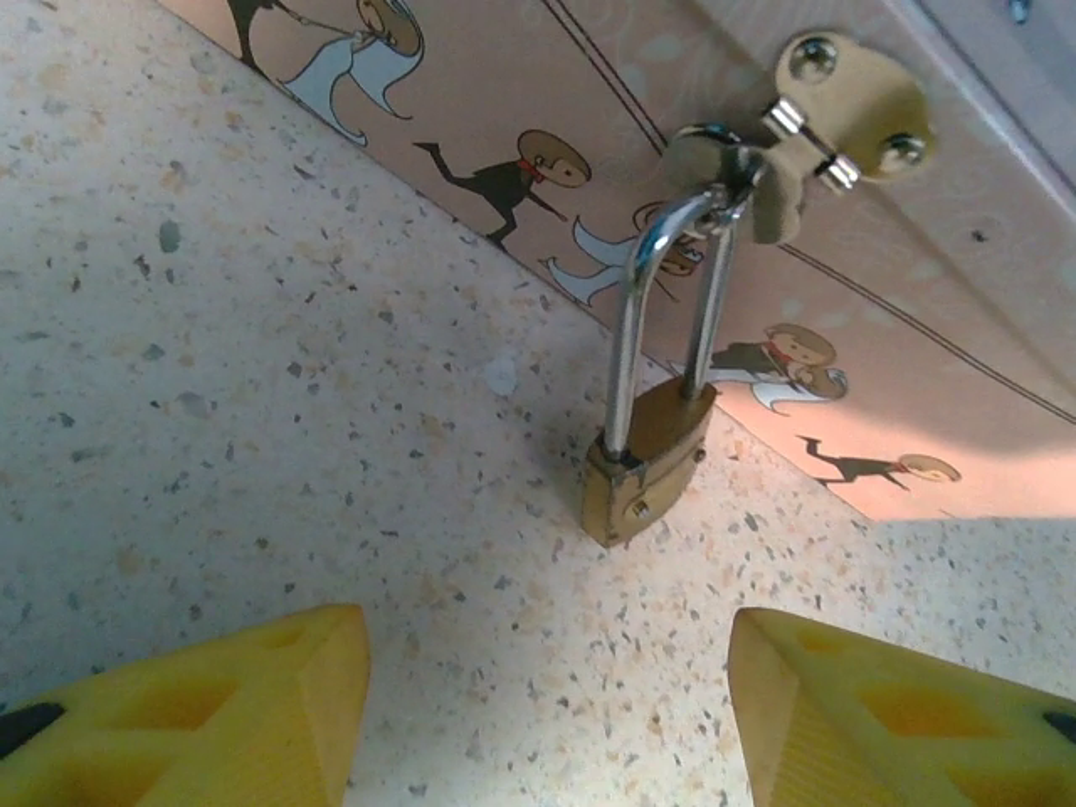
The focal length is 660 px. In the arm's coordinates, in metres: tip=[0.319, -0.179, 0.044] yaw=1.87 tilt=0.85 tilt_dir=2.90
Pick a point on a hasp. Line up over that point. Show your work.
Hasp: at (791, 126)
Where the gripper would land: (458, 622)
Error right in the image ≈ 0.010 m
Error up in the image ≈ 0.063 m
Image right, in the arm's axes = (cos(yaw), sin(yaw)) = (cos(1.87), sin(1.87)) = (-0.295, 0.956)
Image up, in the arm's axes = (-sin(yaw), cos(yaw)) = (-0.956, -0.295)
Move = error right * image right + error up * image up = 0.010 * (-0.295, 0.956) + 0.063 * (-0.956, -0.295) = (-0.063, -0.009) m
Target = tip + move = (0.319, -0.179) + (-0.063, -0.009) = (0.256, -0.188) m
Length of the move = sqrt((-0.063)^2 + (-0.009)^2) = 0.064 m
Lined up before the move (within 0.02 m)? 0.064 >= 0.02, so no
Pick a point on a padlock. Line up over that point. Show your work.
Padlock: at (644, 483)
Where the gripper would land: (458, 622)
Error right in the image ≈ 0.025 m
Error up in the image ≈ 0.025 m
Image right, in the arm's axes = (cos(yaw), sin(yaw)) = (cos(1.87), sin(1.87)) = (-0.295, 0.956)
Image up, in the arm's axes = (-sin(yaw), cos(yaw)) = (-0.956, -0.295)
Move = error right * image right + error up * image up = 0.025 * (-0.295, 0.956) + 0.025 * (-0.956, -0.295) = (-0.031, 0.017) m
Target = tip + move = (0.319, -0.179) + (-0.031, 0.017) = (0.288, -0.162) m
Length of the move = sqrt((-0.031)^2 + 0.017^2) = 0.035 m
Lined up before the move (within 0.02 m)? 0.035 >= 0.02, so no
